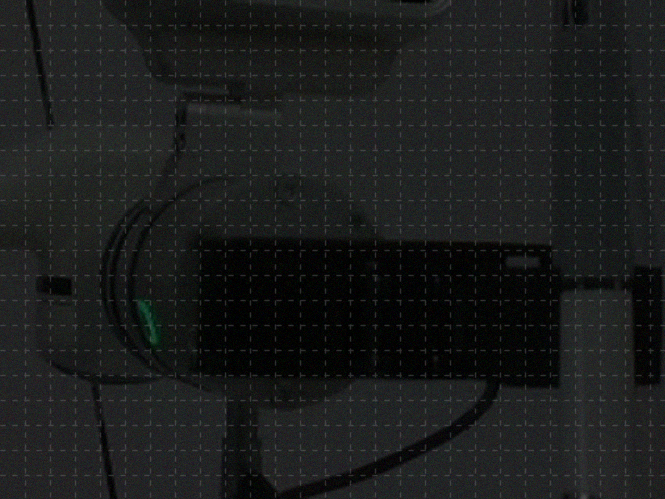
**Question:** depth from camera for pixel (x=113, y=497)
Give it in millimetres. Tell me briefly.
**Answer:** Somewhere near 948 millimetres.

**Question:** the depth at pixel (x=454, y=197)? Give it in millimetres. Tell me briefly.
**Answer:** About 975 millimetres.

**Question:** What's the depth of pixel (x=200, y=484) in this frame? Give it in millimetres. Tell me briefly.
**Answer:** It's roughly 962 millimetres from the lens.

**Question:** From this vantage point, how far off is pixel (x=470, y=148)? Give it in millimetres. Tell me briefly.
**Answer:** About 975 millimetres.

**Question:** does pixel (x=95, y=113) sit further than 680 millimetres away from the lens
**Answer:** Yep.

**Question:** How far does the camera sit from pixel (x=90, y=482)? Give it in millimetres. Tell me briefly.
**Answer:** It's 939 millimetres away.

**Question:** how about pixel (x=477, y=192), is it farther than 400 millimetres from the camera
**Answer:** Yep.

